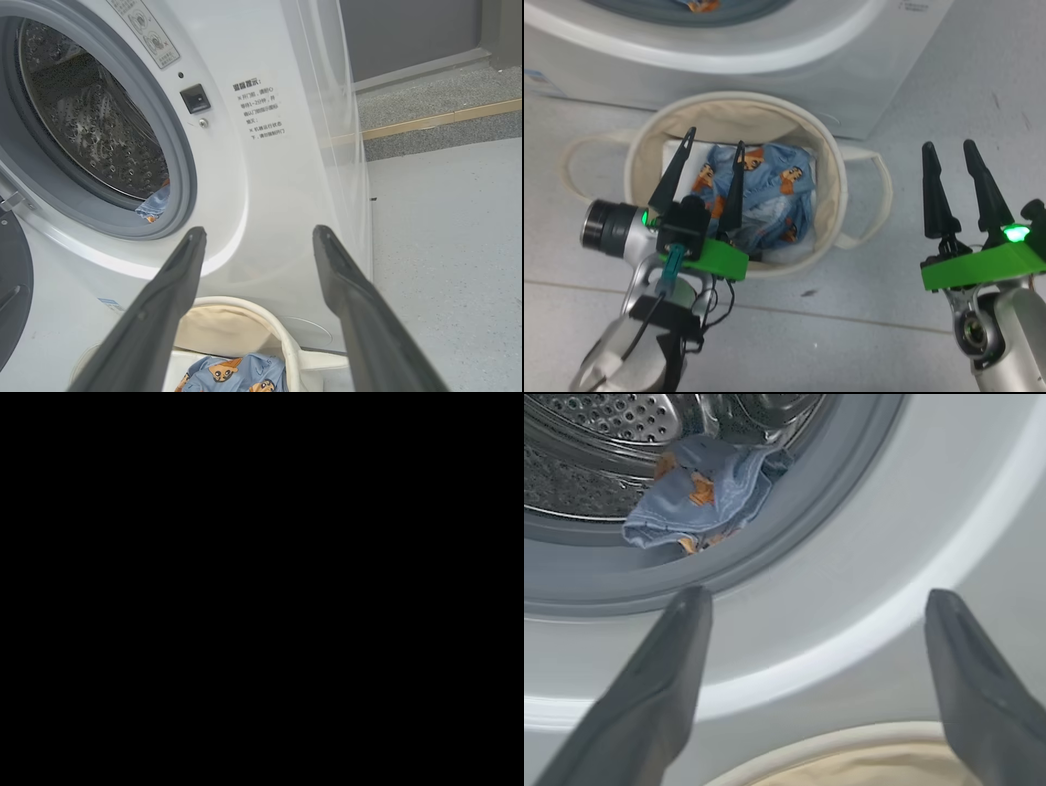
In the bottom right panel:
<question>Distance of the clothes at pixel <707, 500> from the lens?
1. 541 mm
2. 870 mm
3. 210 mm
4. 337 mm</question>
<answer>4</answer>
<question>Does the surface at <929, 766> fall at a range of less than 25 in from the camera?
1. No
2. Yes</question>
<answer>2</answer>
